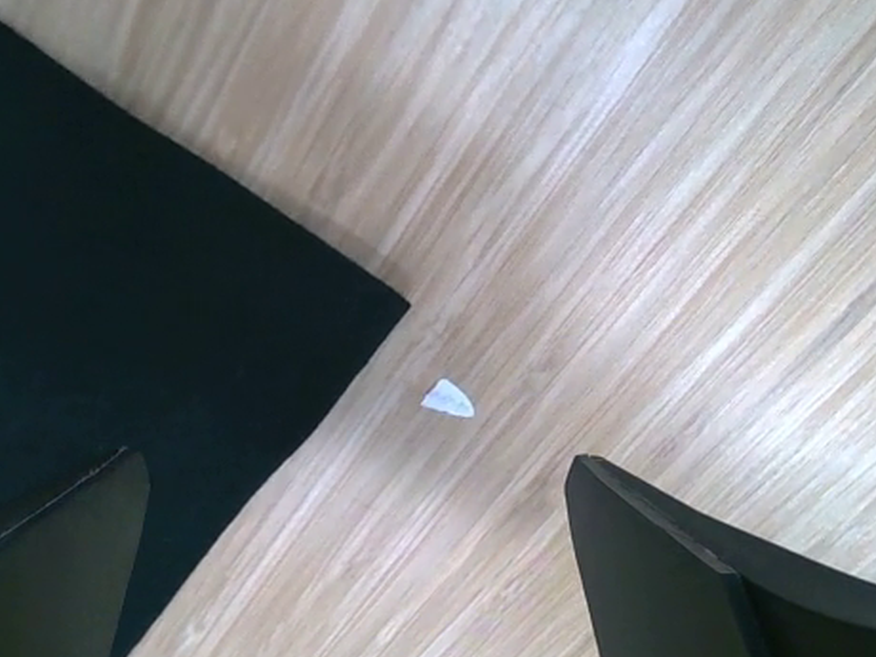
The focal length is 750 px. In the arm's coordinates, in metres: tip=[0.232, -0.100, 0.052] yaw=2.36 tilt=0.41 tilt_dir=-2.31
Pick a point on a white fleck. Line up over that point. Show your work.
White fleck: pixel (444, 398)
Going straight down, the gripper lands at: (356, 379)
Offset right in the picture ≈ 0.023 m
Offset up in the picture ≈ -0.006 m
Picture right, in the arm's axes = (cos(yaw), sin(yaw)) = (cos(2.36), sin(2.36)) = (-0.710, 0.704)
Picture up, in the arm's axes = (-sin(yaw), cos(yaw)) = (-0.704, -0.710)
Move = offset right × picture right + offset up × picture up = 0.023 × (-0.710, 0.704) + (-0.006) × (-0.704, -0.710) = (-0.012, 0.020) m
Goal = tip + move = (0.232, -0.100) + (-0.012, 0.020) = (0.220, -0.080) m
Distance to move = √((-0.012)² + 0.020²) = 0.023 m
Lined up already (within 0.02 m)? 0.023 ≥ 0.02, so no
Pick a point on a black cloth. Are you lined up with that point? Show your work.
Black cloth: pixel (8, 284)
Going straight down, the gripper lands at: (356, 379)
Offset right in the picture ≈ -0.081 m
Offset up in the picture ≈ 0.025 m
Picture right, in the arm's axes = (cos(yaw), sin(yaw)) = (cos(2.36), sin(2.36)) = (-0.710, 0.704)
Picture up, in the arm's axes = (-sin(yaw), cos(yaw)) = (-0.704, -0.710)
Move = offset right × picture right + offset up × picture up = -0.081 × (-0.710, 0.704) + 0.025 × (-0.704, -0.710) = (0.040, -0.075) m
Goal = tip + move = (0.232, -0.100) + (0.040, -0.075) = (0.272, -0.175) m
Distance to move = √(0.040² + (-0.075)²) = 0.085 m
Lined up (within 0.02 m)? 0.085 ≥ 0.02, so no
